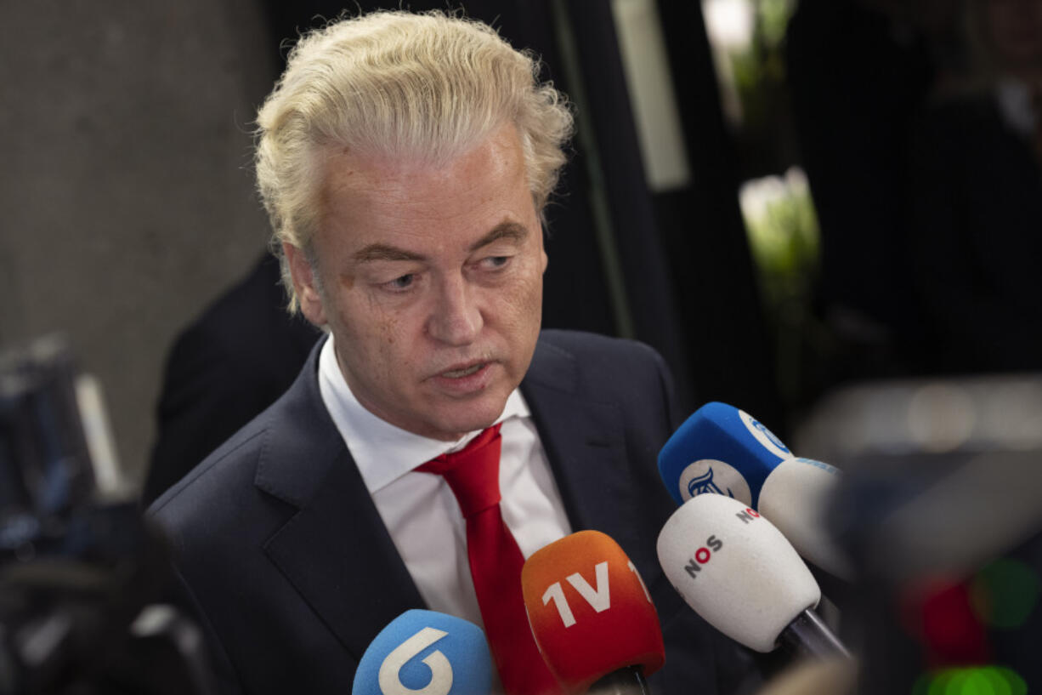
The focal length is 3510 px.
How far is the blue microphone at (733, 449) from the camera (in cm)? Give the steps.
Edge pixels: (740, 409), (677, 505)
Real size across the view: about 6.9 cm
Size in pixels = sqrt((740 - 677)^2 + (505 - 409)^2) = 115 px
Depth = focal length * real size / size in pixels = 3510 * 6.9 / 115 = 210.6 cm
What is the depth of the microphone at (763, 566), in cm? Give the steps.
Edge pixels: (688, 500), (845, 656)
Real size across the view: about 12.5 cm
Size in pixels = sqrt((845 - 688)^2 + (656 - 500)^2) = 221 px
Depth = focal length * real size / size in pixels = 3510 * 12.5 / 221 = 198.5 cm
